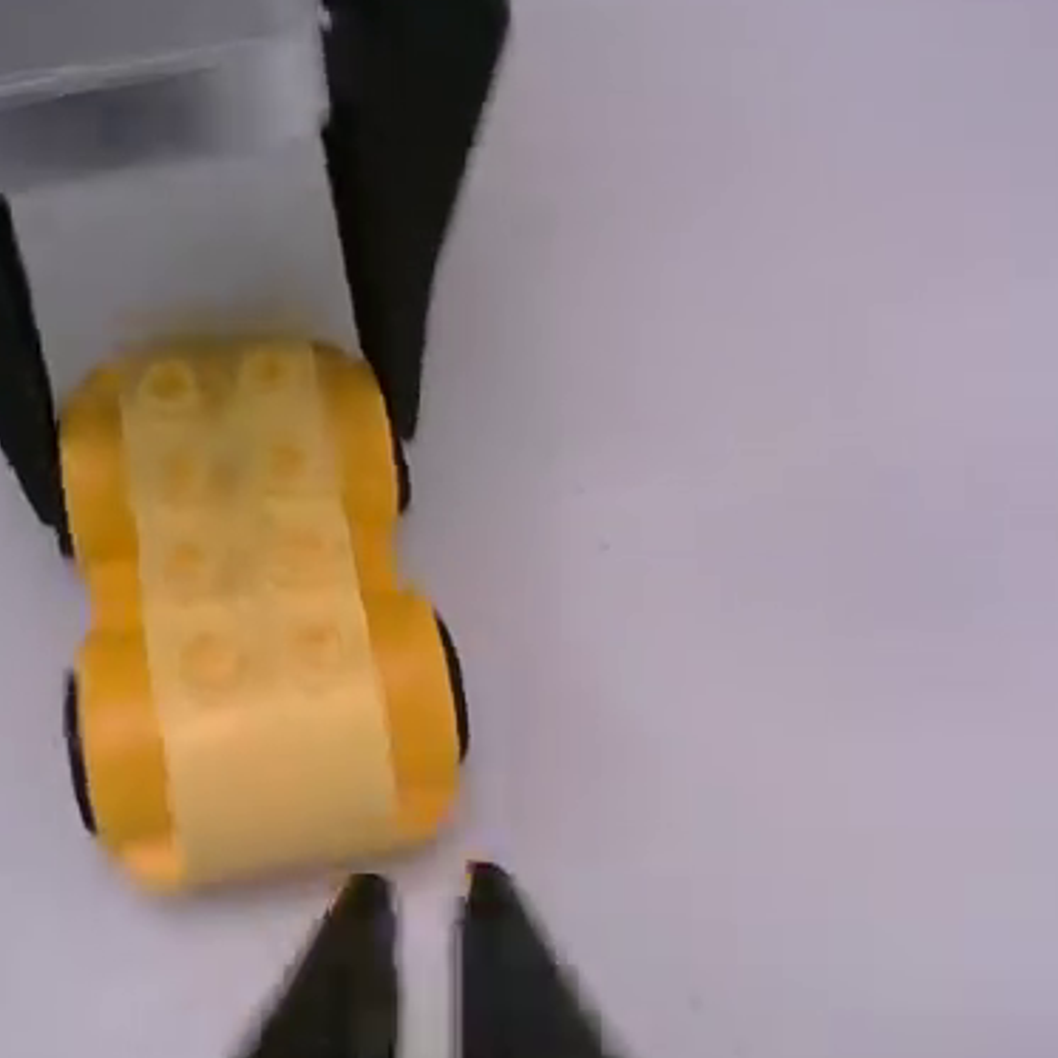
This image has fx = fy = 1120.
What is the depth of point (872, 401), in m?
0.243
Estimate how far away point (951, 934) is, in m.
0.187
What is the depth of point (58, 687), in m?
0.197
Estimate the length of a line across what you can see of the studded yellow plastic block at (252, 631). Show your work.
Actual size ≈ 8.4 cm
Edges: (209, 345), (288, 866)
Apparent size = √((288 − 209)² + (866 − 345)²) = 527 px
